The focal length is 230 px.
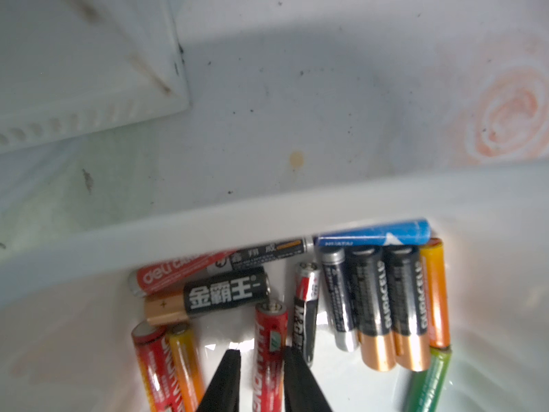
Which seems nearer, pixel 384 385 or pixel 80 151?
pixel 80 151

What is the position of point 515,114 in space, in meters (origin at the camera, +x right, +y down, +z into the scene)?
(0.093, -0.033, 0.096)

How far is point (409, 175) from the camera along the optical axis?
0.094 meters

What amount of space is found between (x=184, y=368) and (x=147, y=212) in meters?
0.062

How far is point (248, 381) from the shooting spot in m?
0.100

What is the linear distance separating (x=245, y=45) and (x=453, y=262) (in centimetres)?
11.5

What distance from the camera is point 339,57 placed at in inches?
3.46

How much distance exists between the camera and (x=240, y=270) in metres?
0.091

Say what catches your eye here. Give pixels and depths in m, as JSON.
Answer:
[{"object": "batteries", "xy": [371, 303], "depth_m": 0.087}, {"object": "black-and-red battery", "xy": [307, 313], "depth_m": 0.091}]

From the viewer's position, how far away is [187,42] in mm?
82

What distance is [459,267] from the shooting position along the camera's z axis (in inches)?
3.98

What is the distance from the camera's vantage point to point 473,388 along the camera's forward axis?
0.340 feet

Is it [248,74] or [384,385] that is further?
[384,385]

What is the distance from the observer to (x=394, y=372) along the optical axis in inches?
4.16

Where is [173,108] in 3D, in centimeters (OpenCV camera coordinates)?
(-3.6, -3.2, 8.1)

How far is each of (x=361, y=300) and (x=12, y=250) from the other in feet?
0.466

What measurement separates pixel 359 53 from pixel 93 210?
116 mm
